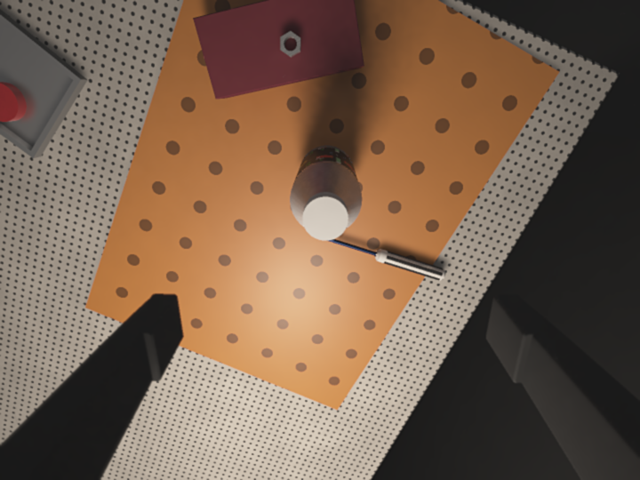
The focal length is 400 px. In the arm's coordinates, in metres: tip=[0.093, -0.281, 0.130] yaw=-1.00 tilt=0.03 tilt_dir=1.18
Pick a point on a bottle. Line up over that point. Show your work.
Bottle: pixel (326, 191)
Spot straight below the gripper: (332, 199)
Gap right in the image ≈ -0.003 m
Gap up in the image ≈ 0.001 m
Image right, in the arm's axes = (cos(yaw), sin(yaw)) = (cos(-1.00), sin(-1.00)) = (0.540, -0.841)
Image up, in the arm's axes = (-sin(yaw), cos(yaw)) = (0.841, 0.540)
Move = gap right × image right + gap up × image up = -0.003 × (0.540, -0.841) + 0.001 × (0.841, 0.540) = (-0.001, 0.003) m
New position = tip + move = (0.093, -0.281) + (-0.001, 0.003) = (0.092, -0.278) m
Length of the move = √((-0.001)² + 0.003²) = 0.003 m
Lined up to begin with (within 0.02 m)? 0.003 < 0.02, so yes
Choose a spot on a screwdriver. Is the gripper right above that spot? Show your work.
Screwdriver: pixel (400, 261)
Spot straight below the gripper: (332, 199)
Gap right in the image ≈ 0.076 m
Gap up in the image ≈ -0.104 m
Image right, in the arm's axes = (cos(yaw), sin(yaw)) = (cos(-1.00), sin(-1.00)) = (0.540, -0.841)
Image up, in the arm's axes = (-sin(yaw), cos(yaw)) = (0.841, 0.540)
Move = gap right × image right + gap up × image up = 0.076 × (0.540, -0.841) + (-0.104) × (0.841, 0.540) = (-0.046, -0.120) m
New position = tip + move = (0.093, -0.281) + (-0.046, -0.120) = (0.047, -0.401) m
Length of the move = √((-0.046)² + (-0.120)²) = 0.129 m
Lined up (within 0.02 m)? 0.129 ≥ 0.02, so no
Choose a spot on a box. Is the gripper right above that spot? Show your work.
Box: pixel (257, 42)
Spot straight below the gripper: (332, 199)
Gap right in the image ≈ -0.062 m
Gap up in the image ≈ 0.103 m
Image right, in the arm's axes = (cos(yaw), sin(yaw)) = (cos(-1.00), sin(-1.00)) = (0.540, -0.841)
Image up, in the arm's axes = (-sin(yaw), cos(yaw)) = (0.841, 0.540)
Move = gap right × image right + gap up × image up = -0.062 × (0.540, -0.841) + 0.103 × (0.841, 0.540) = (0.053, 0.108) m
New position = tip + move = (0.093, -0.281) + (0.053, 0.108) = (0.146, -0.173) m
Length of the move = √(0.053² + 0.108²) = 0.120 m
Lined up (within 0.02 m)? 0.120 ≥ 0.02, so no
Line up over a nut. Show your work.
Nut: pixel (285, 38)
Spot straight below the gripper: (332, 199)
Gap right in the image ≈ -0.037 m
Gap up in the image ≈ 0.105 m
Image right, in the arm's axes = (cos(yaw), sin(yaw)) = (cos(-1.00), sin(-1.00)) = (0.540, -0.841)
Image up, in the arm's axes = (-sin(yaw), cos(yaw)) = (0.841, 0.540)
Move = gap right × image right + gap up × image up = -0.037 × (0.540, -0.841) + 0.105 × (0.841, 0.540) = (0.068, 0.088) m
New position = tip + move = (0.093, -0.281) + (0.068, 0.088) = (0.161, -0.193) m
Length of the move = √(0.068² + 0.088²) = 0.111 m
Lined up to begin with (within 0.02 m)? 0.111 ≥ 0.02, so no
